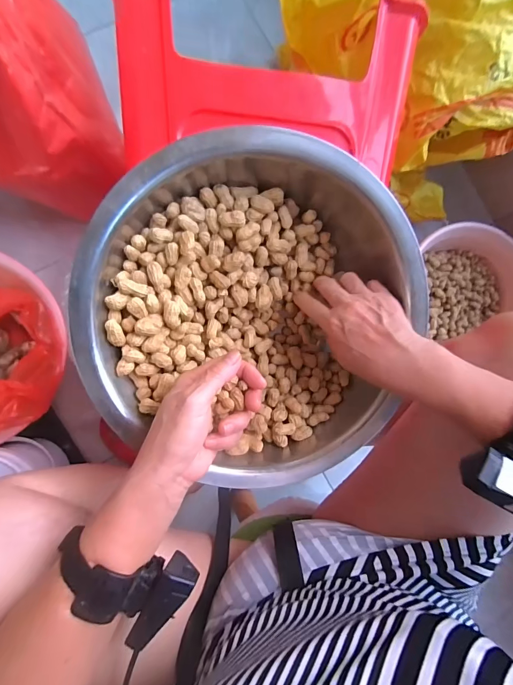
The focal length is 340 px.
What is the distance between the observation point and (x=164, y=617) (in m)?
0.28

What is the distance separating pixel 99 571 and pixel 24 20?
22.12 inches

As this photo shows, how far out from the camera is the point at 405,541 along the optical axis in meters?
0.36

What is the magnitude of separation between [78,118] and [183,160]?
0.31 meters

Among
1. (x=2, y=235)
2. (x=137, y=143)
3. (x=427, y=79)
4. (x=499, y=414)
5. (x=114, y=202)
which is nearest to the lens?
(x=499, y=414)

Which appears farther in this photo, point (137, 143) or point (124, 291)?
point (137, 143)

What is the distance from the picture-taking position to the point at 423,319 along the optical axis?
1.144ft

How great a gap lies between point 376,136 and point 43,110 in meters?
0.43

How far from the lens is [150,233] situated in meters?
0.33

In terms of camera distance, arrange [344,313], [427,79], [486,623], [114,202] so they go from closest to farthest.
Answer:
[114,202]
[344,313]
[427,79]
[486,623]

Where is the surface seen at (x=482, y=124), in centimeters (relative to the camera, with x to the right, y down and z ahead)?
(36.3, -34.9, 54.2)

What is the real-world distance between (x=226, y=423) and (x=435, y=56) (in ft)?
1.89

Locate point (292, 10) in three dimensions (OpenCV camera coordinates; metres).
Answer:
(0.047, -0.440, 0.448)

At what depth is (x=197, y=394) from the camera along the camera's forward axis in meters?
0.28

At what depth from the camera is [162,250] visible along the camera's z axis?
347 millimetres

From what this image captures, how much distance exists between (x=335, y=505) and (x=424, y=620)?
26.0cm

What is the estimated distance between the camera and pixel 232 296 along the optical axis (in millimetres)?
373

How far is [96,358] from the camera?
31.7 centimetres

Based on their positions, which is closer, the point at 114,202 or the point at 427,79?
the point at 114,202

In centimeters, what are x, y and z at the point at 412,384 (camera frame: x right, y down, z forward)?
(13.6, 3.6, 29.5)

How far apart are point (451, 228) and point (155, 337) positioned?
0.64 m

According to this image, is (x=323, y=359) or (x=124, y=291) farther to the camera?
(x=323, y=359)

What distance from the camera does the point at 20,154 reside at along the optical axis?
1.531 feet
